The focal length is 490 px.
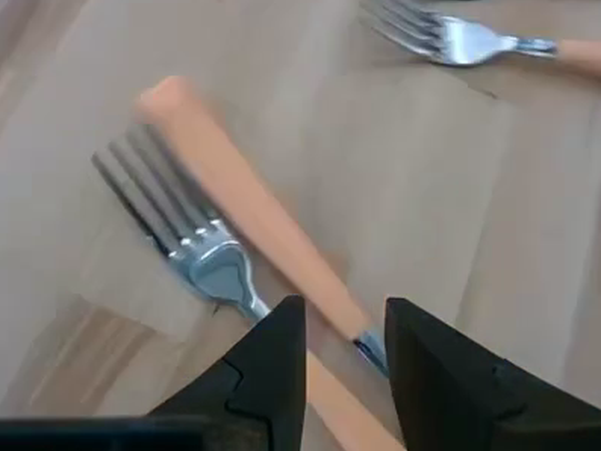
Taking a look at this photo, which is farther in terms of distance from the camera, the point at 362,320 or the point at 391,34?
the point at 391,34

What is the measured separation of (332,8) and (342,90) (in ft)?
0.13

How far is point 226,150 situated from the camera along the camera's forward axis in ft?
0.57

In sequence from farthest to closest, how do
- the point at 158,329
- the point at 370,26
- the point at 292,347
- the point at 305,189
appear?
the point at 370,26
the point at 305,189
the point at 158,329
the point at 292,347

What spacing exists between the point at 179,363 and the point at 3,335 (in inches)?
2.16

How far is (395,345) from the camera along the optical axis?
0.313 ft

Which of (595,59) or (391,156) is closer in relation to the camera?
(391,156)

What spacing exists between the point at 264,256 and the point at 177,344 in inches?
1.62

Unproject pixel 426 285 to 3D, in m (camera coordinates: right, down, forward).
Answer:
(0.047, 0.022, 0.184)

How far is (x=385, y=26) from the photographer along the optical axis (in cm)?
20.9

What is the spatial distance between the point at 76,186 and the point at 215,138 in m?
0.05

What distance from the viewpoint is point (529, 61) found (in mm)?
220

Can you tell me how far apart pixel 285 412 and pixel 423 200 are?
0.455 feet

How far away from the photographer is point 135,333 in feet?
0.52

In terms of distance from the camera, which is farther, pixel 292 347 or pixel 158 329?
pixel 158 329

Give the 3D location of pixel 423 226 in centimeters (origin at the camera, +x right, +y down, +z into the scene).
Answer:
(4.7, 0.0, 18.9)

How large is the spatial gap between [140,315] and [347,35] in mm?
138

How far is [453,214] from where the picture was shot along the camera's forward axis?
0.634ft

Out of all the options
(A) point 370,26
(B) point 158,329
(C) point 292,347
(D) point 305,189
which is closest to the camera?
(C) point 292,347

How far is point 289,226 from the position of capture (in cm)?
17.1

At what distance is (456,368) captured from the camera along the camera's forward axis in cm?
7.1

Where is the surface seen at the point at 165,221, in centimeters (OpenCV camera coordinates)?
(-4.7, -0.1, 17.0)

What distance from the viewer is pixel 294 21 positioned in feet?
0.66
